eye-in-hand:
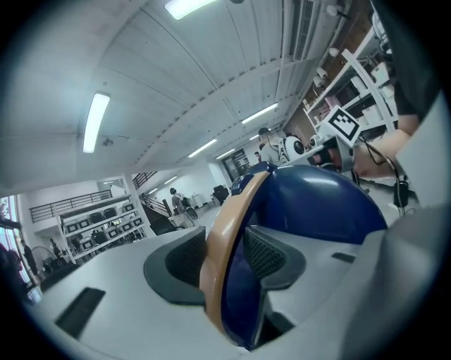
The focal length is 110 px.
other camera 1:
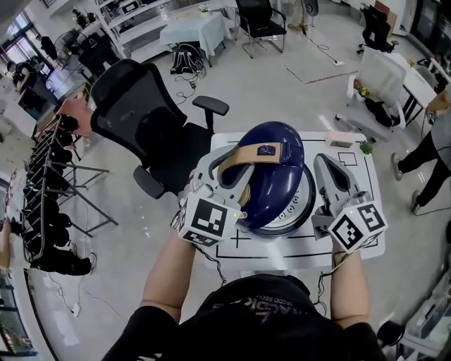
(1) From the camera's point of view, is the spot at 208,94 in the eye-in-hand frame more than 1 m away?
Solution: Yes.
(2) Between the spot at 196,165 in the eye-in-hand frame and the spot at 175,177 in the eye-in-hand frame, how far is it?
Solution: 1.33 m.
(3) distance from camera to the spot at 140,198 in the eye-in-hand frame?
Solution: 5.37 m.
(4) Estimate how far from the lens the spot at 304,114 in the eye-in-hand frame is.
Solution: 3.16 m.
